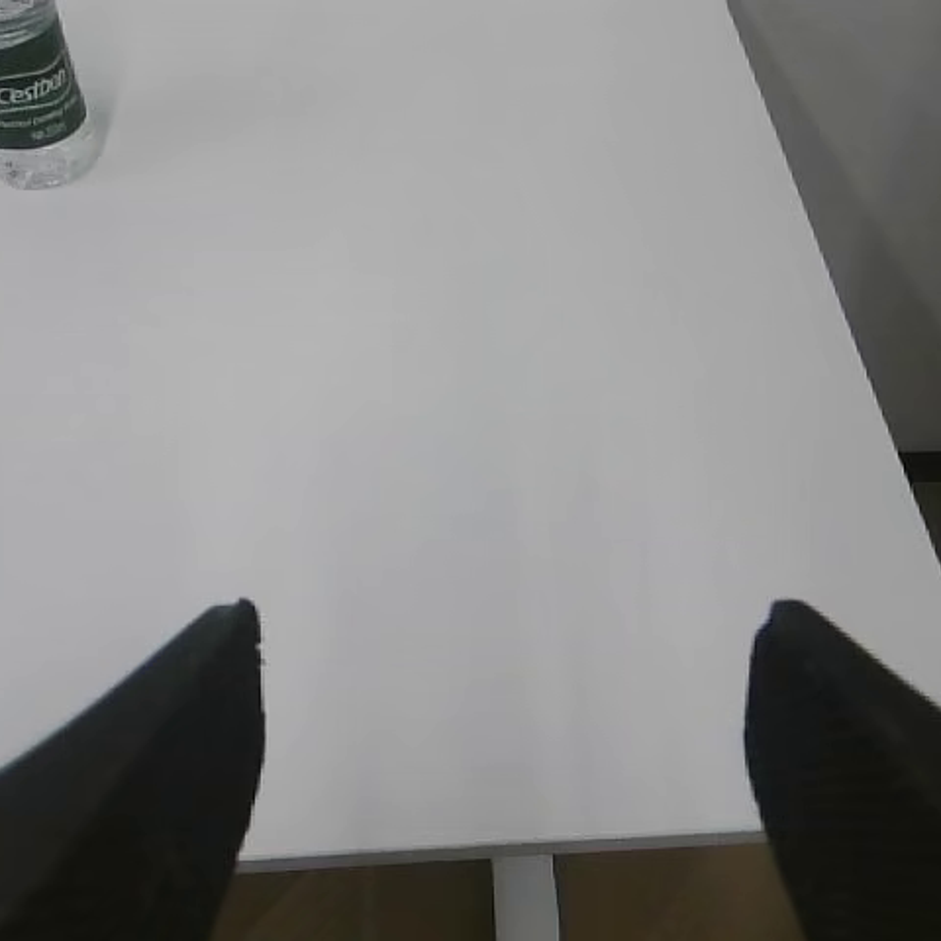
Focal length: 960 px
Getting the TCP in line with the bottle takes 21.1cm left and 4.8cm up.
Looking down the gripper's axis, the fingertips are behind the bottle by 36.1cm.
